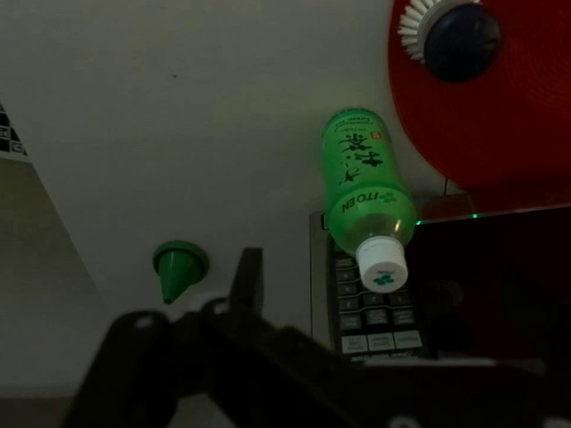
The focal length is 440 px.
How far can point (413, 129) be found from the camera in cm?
43.5

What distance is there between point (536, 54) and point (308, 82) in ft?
0.681

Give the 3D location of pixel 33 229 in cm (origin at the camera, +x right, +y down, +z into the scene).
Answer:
(-42.3, 2.7, 74.8)

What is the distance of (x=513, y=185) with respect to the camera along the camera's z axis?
465mm

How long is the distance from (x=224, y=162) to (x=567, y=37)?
1.130 ft

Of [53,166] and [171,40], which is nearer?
[171,40]

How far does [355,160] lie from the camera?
1.123ft

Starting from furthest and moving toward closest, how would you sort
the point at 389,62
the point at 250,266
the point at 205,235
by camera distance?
the point at 205,235, the point at 389,62, the point at 250,266

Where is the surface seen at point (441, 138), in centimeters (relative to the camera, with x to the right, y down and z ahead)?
(15.9, -7.6, 43.9)

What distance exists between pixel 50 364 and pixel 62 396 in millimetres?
52

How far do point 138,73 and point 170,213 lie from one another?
165mm

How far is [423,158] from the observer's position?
456 millimetres

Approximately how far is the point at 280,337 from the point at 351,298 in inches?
9.67

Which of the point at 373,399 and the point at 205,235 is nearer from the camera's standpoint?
the point at 373,399

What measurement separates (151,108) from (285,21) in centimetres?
16.0

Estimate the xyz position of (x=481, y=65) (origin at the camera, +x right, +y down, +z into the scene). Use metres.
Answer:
(0.148, -0.112, 0.326)

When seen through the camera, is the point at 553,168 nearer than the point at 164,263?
Yes

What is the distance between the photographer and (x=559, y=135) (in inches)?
16.97

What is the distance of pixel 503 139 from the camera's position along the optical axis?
1.431 feet

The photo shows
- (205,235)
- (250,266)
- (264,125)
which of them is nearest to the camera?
(250,266)

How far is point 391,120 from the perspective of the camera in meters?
0.435

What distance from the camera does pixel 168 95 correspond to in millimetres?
436

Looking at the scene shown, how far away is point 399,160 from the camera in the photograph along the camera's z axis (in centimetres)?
46.0
